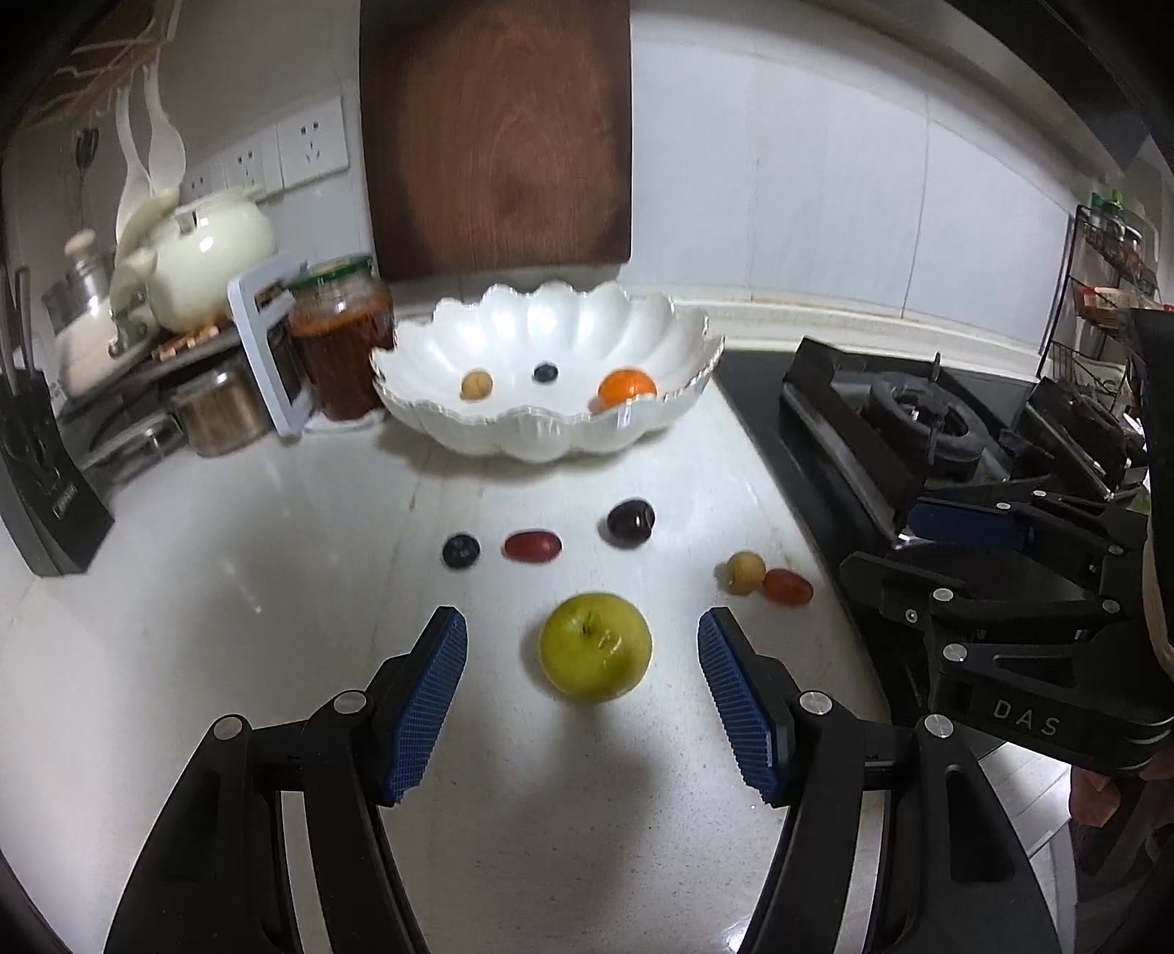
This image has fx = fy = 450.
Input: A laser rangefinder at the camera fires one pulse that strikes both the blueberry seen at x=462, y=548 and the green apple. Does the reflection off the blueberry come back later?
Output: Yes.
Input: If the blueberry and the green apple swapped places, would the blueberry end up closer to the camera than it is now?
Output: Yes.
